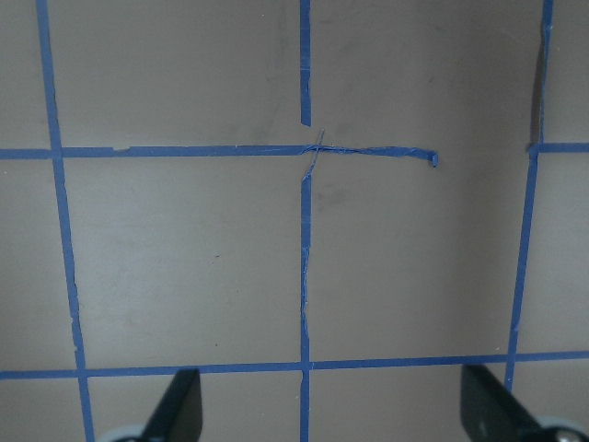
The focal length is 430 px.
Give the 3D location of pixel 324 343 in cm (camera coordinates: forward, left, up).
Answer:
(47.7, -3.2, -13.5)

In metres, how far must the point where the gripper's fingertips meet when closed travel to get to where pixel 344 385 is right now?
0.356

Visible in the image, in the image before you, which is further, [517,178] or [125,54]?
[517,178]

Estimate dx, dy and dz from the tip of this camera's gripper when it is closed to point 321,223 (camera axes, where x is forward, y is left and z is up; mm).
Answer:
(286, -15, 57)

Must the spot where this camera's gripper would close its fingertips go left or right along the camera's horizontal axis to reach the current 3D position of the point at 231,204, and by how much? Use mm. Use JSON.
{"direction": "left", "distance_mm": 78}

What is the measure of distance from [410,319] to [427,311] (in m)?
0.021

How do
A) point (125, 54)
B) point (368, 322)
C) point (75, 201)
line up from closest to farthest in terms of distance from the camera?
point (125, 54) → point (75, 201) → point (368, 322)

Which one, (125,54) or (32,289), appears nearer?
(125,54)

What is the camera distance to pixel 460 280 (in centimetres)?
46.9

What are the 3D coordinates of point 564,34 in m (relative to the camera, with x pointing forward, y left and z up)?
(0.418, -0.265, 0.185)

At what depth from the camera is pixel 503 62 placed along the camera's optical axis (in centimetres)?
42.1

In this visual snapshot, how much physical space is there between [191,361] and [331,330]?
0.520 ft

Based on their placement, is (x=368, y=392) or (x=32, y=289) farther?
(x=368, y=392)

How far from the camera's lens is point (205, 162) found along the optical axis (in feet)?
1.398

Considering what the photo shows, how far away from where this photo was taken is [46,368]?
1.524 ft

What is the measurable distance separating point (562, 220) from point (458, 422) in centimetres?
26.3

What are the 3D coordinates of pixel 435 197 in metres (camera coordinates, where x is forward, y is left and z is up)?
(0.447, -0.146, 0.026)

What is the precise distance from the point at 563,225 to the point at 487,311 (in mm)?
124

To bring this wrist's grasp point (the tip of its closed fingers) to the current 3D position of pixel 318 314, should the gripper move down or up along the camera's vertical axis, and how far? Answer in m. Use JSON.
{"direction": "down", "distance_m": 0.043}

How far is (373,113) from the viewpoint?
42.5 centimetres

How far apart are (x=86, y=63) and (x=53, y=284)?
226 mm

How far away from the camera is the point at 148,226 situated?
43.7 cm

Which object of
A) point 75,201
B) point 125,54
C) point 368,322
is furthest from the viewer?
point 368,322

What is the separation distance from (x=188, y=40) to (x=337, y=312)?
31.4 cm

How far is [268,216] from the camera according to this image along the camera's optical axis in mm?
442

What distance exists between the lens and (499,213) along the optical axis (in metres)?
0.455

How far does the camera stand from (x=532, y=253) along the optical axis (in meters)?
0.467
